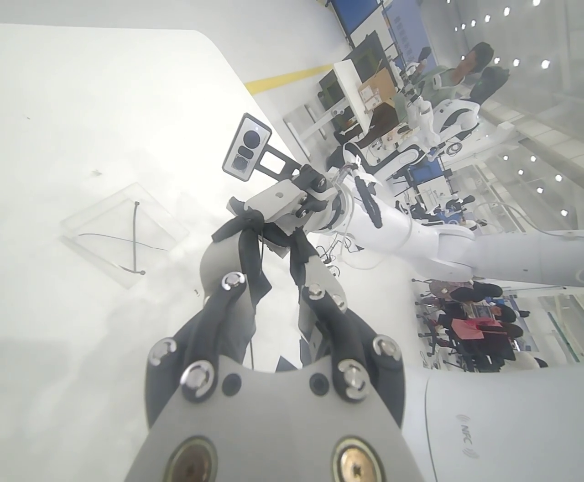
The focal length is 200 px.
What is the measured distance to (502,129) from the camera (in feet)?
13.577

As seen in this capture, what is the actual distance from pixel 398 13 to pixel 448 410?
6.864m

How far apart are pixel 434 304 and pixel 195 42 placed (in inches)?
174.37

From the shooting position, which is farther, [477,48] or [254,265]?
[477,48]

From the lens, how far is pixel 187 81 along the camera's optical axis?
42.4 cm

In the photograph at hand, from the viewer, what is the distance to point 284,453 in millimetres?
46

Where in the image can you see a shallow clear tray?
[153, 220]

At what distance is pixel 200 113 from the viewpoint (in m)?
0.427

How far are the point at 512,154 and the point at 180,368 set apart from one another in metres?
6.392

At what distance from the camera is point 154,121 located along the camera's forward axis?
34.9cm

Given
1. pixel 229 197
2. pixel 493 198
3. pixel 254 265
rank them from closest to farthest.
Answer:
pixel 254 265 < pixel 229 197 < pixel 493 198

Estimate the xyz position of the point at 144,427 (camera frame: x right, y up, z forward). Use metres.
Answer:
(-0.155, -0.214, 0.232)

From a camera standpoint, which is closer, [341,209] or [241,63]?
[341,209]

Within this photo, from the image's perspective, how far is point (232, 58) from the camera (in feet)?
5.689

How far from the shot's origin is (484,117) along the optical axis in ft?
14.594

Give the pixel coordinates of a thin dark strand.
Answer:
[261,255]

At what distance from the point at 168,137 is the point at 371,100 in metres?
2.165

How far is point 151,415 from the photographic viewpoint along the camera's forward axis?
0.189 feet

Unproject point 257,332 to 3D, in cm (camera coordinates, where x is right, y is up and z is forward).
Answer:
(-4.4, -17.0, 37.3)
